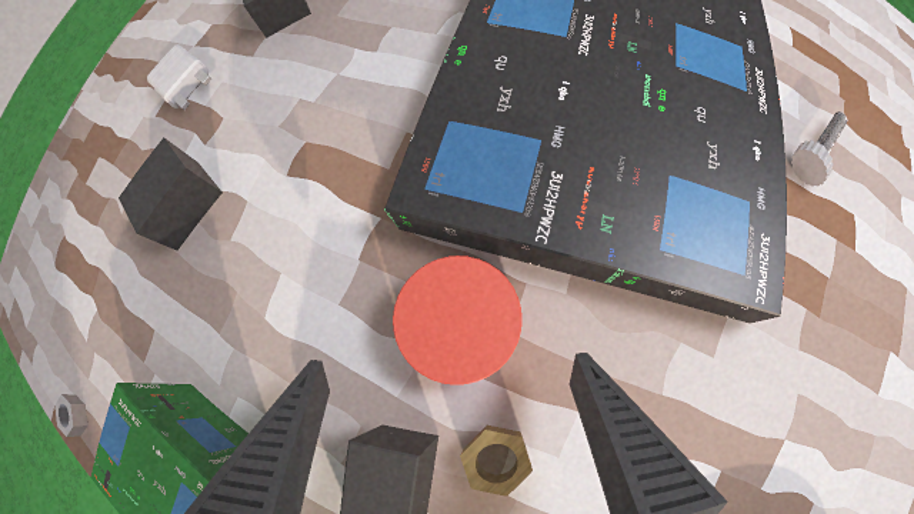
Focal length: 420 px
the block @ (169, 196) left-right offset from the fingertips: Left 5.7 in.
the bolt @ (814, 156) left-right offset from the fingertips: Right 7.5 in.
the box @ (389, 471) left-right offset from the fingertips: Left 0.8 in.
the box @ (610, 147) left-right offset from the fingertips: Right 2.7 in.
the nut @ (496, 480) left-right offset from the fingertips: Right 0.7 in.
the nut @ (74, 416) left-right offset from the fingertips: Left 9.8 in.
